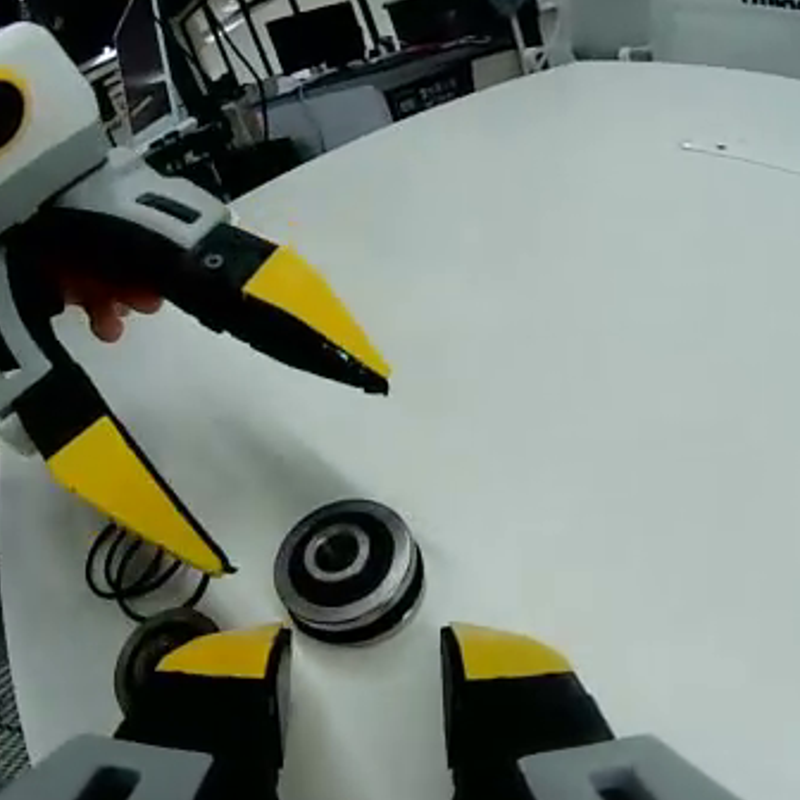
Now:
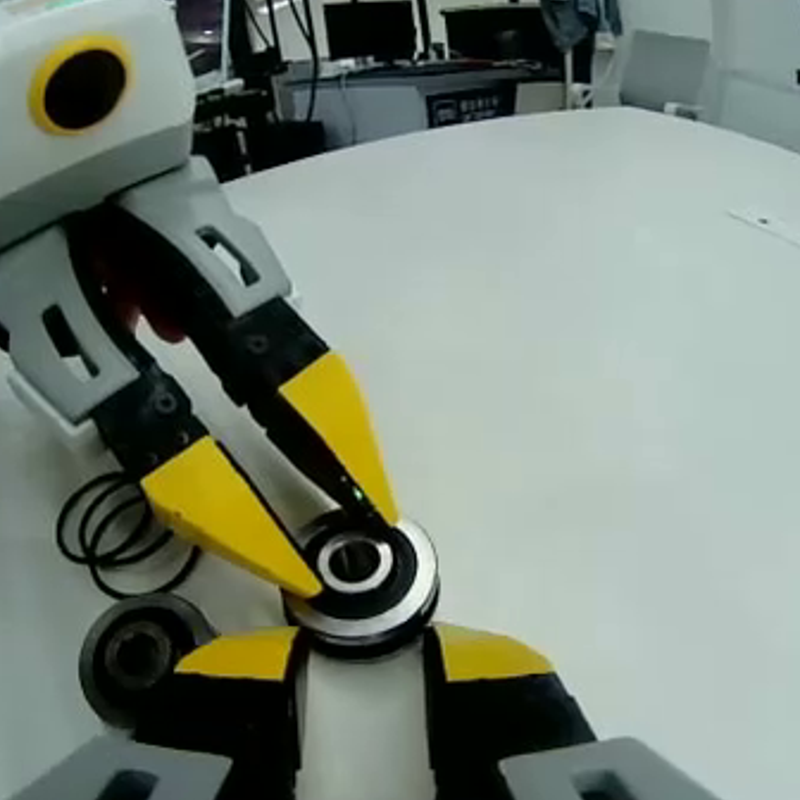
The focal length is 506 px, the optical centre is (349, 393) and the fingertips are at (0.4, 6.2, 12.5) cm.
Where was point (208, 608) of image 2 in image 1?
[219, 616]
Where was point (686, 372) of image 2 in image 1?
[658, 313]
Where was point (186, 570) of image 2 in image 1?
[202, 587]
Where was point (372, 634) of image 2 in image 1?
[353, 618]
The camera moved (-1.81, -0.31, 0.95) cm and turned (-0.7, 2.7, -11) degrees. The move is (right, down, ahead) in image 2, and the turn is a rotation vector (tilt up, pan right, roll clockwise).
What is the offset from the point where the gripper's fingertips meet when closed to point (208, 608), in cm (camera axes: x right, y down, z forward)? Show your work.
In image 1: (219, 616)
Lens distortion: too large to triangulate
Estimated depth ≈ 13.8 cm
Right of the camera ≈ -4.2 cm
Down from the camera ≈ 6.5 cm
From the fingertips = (right, down, depth) - fingertips = (-4.2, 6.5, 13.8) - (0.4, 6.2, 12.5) = (-4.6, 0.3, 1.3) cm
If I closed now, would that point be between the fingertips? maybe
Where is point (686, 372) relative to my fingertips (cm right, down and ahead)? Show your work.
In image 1: (658, 313)
Lens distortion: too large to triangulate
Estimated depth ≈ 18.6 cm
Right of the camera ≈ 14.8 cm
Down from the camera ≈ -0.9 cm
From the fingertips = (right, down, depth) - fingertips = (14.8, -0.9, 18.6) - (0.4, 6.2, 12.5) = (14.4, -7.1, 6.1) cm
If I closed now, would that point be between the fingertips? no
